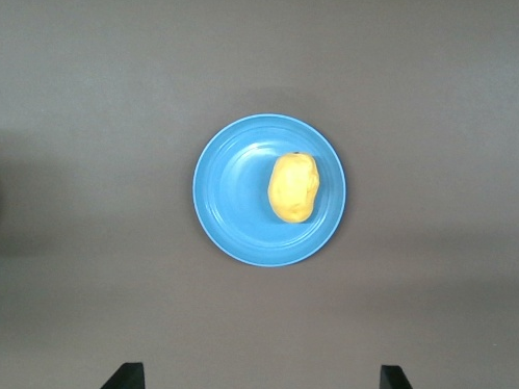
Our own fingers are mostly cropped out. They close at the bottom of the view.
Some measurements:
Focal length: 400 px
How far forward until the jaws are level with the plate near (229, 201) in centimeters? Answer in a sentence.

The approach depth from the fingertips to the plate is about 38.5 cm.

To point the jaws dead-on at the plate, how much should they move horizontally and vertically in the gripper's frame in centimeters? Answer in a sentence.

In the plane at right angles to the fingers, the tool must move to align with the plate by 7.1 cm to the left and 5.2 cm up.

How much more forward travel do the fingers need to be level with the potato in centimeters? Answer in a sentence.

For the fingertips to be even with the potato, the arm must advance 33.7 cm.

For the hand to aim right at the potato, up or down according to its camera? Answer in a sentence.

For pointing at the potato, the required shift in the wrist image is up.

